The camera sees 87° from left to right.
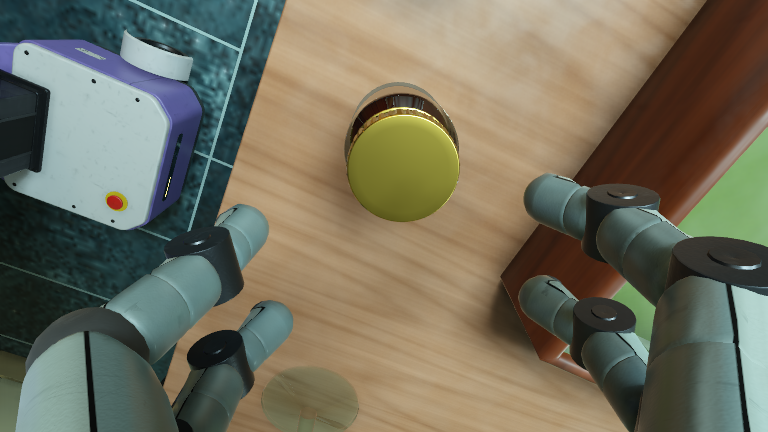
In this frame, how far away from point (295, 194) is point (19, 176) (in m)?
0.892

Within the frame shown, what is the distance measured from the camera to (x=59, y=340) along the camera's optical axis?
68 mm

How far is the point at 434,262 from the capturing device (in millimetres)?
365

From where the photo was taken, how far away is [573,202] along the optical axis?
10.8cm

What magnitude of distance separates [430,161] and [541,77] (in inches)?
5.79

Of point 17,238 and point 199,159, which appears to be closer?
point 199,159

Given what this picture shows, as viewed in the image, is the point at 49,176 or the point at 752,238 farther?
the point at 49,176

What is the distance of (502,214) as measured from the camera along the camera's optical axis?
0.346m

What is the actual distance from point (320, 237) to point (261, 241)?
234 mm

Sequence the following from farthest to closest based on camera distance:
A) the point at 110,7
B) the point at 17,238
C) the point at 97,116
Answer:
the point at 17,238 > the point at 110,7 > the point at 97,116

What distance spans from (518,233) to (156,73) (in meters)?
0.888

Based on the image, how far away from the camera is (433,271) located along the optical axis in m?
0.369

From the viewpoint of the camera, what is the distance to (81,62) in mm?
789

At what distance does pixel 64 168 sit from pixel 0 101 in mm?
183

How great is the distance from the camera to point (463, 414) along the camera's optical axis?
44.3cm

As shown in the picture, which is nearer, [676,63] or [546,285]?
[546,285]

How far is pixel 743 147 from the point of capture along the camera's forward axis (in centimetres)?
21.2

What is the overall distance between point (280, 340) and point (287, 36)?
0.233 metres

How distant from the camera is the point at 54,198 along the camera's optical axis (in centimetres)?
89.1

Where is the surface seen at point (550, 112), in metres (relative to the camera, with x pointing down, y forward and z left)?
(-0.080, 0.311, -0.129)

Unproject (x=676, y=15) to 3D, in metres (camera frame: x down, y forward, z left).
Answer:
(-0.141, 0.284, -0.206)

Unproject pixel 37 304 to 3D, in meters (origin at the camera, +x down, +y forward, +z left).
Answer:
(0.288, 1.310, 1.127)

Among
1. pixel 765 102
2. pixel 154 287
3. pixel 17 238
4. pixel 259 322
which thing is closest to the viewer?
pixel 154 287
